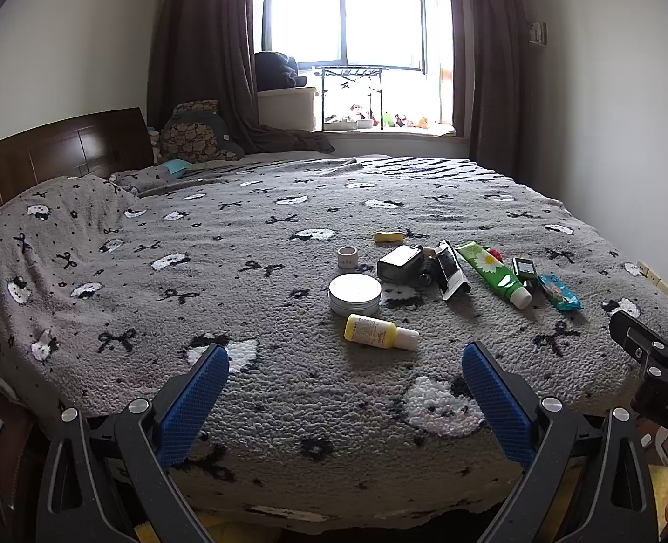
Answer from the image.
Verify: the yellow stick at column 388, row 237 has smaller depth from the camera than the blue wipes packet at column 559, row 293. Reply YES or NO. NO
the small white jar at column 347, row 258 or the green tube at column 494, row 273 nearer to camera the green tube
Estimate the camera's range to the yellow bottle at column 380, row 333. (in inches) 12.0 inches
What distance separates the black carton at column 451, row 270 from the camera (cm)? 39.8 centimetres
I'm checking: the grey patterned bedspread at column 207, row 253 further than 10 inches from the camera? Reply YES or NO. YES
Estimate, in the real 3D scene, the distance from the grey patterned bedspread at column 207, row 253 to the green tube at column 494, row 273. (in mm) 531 millimetres
